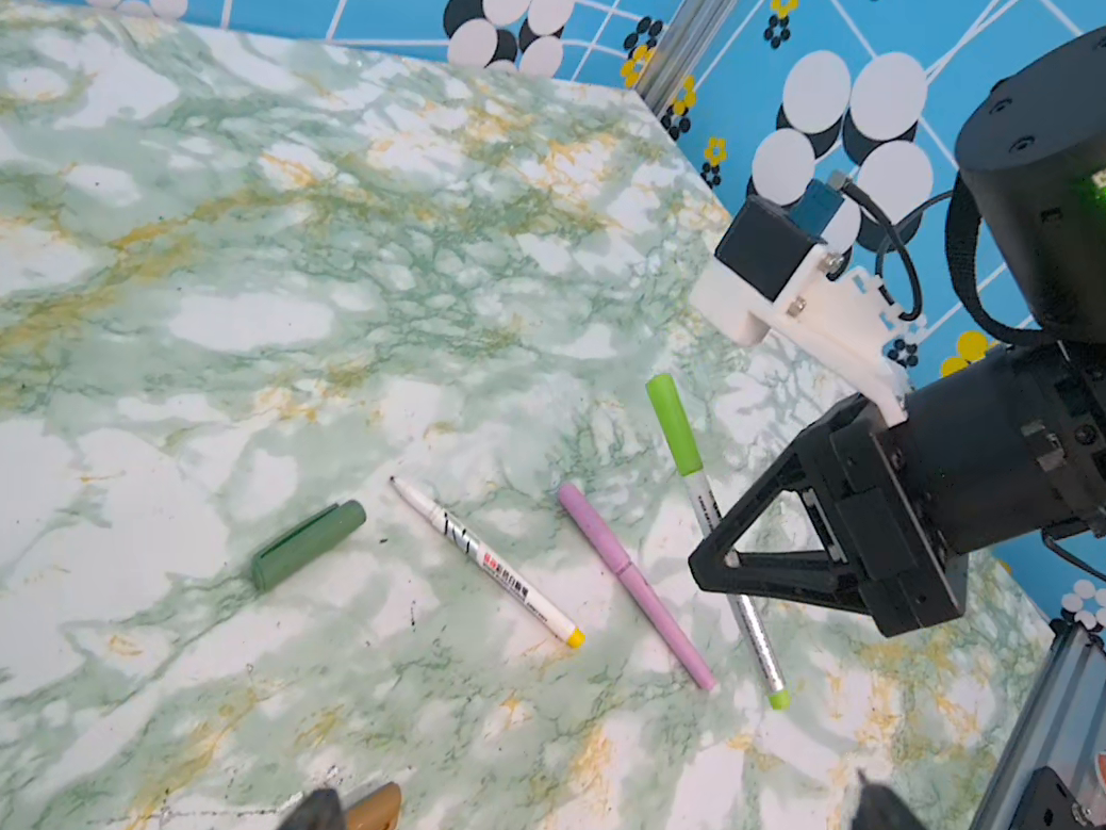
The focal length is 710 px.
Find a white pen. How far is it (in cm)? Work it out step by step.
Location: (419, 500)
Edges: (394, 477), (582, 644)
Size in the image = sqrt((582 - 394)^2 + (644 - 477)^2) = 251 px
Physical size ≈ 12.9 cm
Depth = focal length * physical size / size in the image = 710 * 12.9 / 251 = 36.5 cm
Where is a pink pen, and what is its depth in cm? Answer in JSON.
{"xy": [576, 504], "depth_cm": 42.8}
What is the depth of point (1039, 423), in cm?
21.8
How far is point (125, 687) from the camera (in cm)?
27.0
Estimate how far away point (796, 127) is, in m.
0.798
